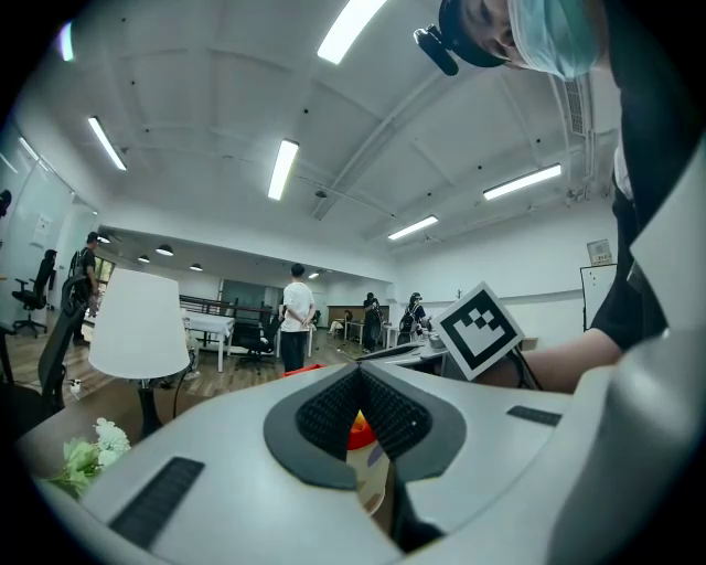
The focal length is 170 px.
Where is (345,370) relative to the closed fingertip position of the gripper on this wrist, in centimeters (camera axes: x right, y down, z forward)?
(-1.4, 0.3, -1.3)

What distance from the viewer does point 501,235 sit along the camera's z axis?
290.8cm

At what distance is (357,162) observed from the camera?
8.102 feet

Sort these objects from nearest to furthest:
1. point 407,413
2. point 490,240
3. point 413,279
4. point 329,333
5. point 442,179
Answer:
point 407,413 → point 442,179 → point 490,240 → point 413,279 → point 329,333

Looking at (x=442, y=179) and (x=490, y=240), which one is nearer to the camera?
(x=442, y=179)

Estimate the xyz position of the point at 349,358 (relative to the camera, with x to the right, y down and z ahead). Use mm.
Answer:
(-130, 1748, 3532)

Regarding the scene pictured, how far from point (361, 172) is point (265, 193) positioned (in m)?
2.253

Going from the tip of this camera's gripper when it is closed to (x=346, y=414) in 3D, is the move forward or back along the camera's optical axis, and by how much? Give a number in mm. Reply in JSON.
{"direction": "back", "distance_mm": 27}

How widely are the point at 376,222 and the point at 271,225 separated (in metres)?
2.588

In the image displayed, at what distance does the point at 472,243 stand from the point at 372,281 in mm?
3282

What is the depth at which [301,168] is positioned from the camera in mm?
2660

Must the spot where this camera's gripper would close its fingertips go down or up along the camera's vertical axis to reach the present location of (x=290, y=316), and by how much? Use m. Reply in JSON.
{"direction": "down", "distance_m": 0.411}

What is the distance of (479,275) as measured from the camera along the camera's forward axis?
327.4 cm

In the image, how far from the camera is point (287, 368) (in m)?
1.970

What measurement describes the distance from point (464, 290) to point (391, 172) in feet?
10.007

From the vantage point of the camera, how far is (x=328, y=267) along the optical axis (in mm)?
4176

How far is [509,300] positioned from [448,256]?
5.948 ft

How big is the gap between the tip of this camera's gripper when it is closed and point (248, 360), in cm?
336.8

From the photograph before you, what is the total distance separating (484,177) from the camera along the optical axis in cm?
215.5

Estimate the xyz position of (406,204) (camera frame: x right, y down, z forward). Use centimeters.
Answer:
(117.5, -173.0, 351.4)

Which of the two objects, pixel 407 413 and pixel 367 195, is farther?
pixel 367 195

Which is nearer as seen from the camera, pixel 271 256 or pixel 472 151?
pixel 472 151

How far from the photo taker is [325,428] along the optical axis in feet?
0.215

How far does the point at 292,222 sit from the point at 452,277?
415.6 cm

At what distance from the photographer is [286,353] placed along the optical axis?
1994mm

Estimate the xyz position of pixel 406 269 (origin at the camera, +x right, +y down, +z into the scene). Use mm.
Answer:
(1613, -333, 5063)

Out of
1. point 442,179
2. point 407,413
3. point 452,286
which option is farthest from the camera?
point 452,286
